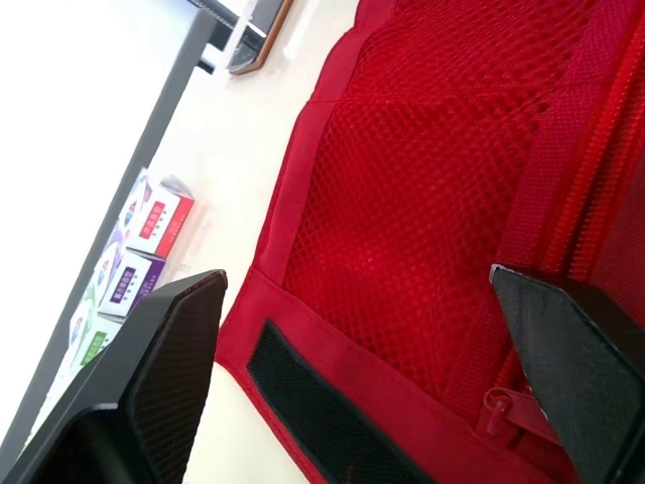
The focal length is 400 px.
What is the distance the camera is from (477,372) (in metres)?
0.09

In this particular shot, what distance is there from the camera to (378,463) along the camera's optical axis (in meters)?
0.10

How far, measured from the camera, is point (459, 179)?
11.5cm

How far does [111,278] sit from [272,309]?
222mm

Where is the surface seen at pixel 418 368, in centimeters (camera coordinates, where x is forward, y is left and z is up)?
(10.8, -2.6, -3.4)

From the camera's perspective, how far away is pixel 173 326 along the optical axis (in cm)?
6.9

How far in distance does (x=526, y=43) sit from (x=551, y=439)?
10.2 cm

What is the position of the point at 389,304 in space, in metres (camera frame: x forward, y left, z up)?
(0.122, -0.020, -0.018)

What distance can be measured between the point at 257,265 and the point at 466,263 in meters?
0.12

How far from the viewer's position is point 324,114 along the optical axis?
186 millimetres

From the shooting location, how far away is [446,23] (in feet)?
0.47

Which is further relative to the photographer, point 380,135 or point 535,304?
point 380,135

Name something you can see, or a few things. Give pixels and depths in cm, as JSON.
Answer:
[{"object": "black velcro strip", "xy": [323, 407], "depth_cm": 12.5}]

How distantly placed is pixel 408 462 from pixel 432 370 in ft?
0.07

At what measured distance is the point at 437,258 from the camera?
0.372 ft

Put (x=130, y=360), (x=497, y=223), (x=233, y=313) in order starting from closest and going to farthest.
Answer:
(x=130, y=360) → (x=497, y=223) → (x=233, y=313)

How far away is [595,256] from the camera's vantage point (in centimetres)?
8.3

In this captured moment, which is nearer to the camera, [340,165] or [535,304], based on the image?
[535,304]
